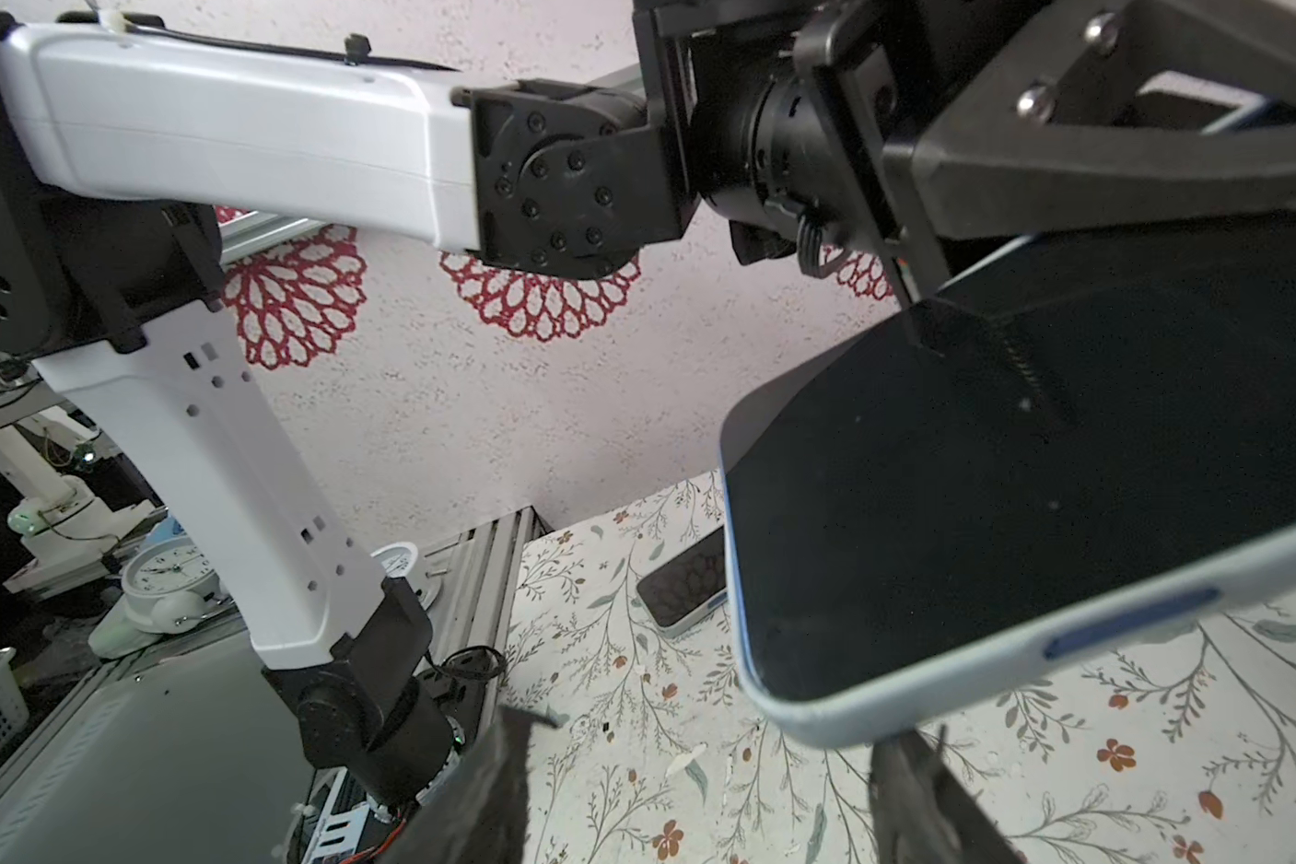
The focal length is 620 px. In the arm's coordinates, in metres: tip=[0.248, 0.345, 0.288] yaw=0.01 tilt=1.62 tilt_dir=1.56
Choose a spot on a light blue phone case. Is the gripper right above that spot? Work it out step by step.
Light blue phone case: pixel (1068, 630)
Going straight down, the gripper lands: below the picture
Gap right in the picture ≈ 0.053 m
Gap up in the picture ≈ -0.007 m (measured in the arm's xy plane; from this camera angle, the point appears above the landing spot)
Picture right, in the arm's axes = (cos(yaw), sin(yaw)) = (cos(0.01), sin(0.01)) = (1.000, 0.010)
Picture up, in the arm's axes = (-sin(yaw), cos(yaw)) = (-0.010, 1.000)
Move = gap right × picture right + gap up × picture up = 0.053 × (1.000, 0.010) + (-0.007) × (-0.010, 1.000) = (0.053, -0.006) m
Goal = tip + move = (0.248, 0.345) + (0.053, -0.006) = (0.301, 0.339) m
Length of the move = √(0.053² + (-0.006)²) = 0.053 m
Lined up (within 0.02 m)? 0.053 ≥ 0.02, so no
